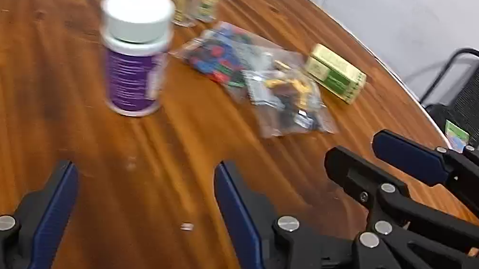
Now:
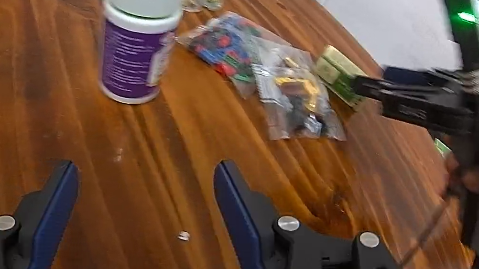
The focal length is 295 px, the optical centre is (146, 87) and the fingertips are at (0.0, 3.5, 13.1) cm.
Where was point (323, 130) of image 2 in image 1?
[315, 125]
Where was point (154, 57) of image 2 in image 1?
[151, 75]
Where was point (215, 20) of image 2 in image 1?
[209, 32]
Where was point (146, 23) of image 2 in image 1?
[140, 47]
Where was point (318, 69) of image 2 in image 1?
[309, 68]
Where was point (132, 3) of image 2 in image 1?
[125, 31]
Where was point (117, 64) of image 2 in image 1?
[119, 83]
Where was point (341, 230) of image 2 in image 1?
[336, 216]
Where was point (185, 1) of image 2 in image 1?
[180, 17]
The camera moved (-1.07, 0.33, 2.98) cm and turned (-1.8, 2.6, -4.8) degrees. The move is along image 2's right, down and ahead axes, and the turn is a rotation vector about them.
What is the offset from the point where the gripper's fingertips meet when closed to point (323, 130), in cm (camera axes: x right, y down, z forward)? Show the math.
Match in image 1: (315, 125)
Lens distortion: too large to triangulate
Estimated depth ~ 22.5 cm
Right of the camera ~ 15.7 cm
Down from the camera ~ 3.8 cm
Offset = (right, down, depth) - fingertips = (15.7, 3.8, 22.5) - (0.0, 3.5, 13.1) = (15.7, 0.3, 9.4) cm
Would closing now pinch that exact spot? no
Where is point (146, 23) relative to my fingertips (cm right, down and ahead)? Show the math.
Match in image 1: (140, 47)
Lens distortion: small
Corrected for the turn = (140, 47) rotated by (1.8, -2.6, 4.8) degrees = (130, 37)
Disparity in x = 130 - 146 = -16 px
Pixels from centre = 130 - 146 = -16 px
Depth = (focal length * move right - pixels from centre * move ahead) / disparity = (295 * (-1.07) - (-16) * 2.98) / (-16) = (-315.65 - (-47.68)) / (-16) = -267.97 / (-16) = 16.7 cm
Right of the camera = (x - centre x) * depth / focal length = (146 - 146) * 16.7 / 295 = 0.0 cm
Down from the camera = (y - centre y) * depth / focal length = (23 - 87) * 16.7 / 295 = -3.6 cm
Offset = (right, down, depth) - fingertips = (0.0, -3.6, 16.7) - (0.0, 3.5, 13.1) = (0.0, -7.1, 3.6) cm
Would closing now pinch that exact spot? no
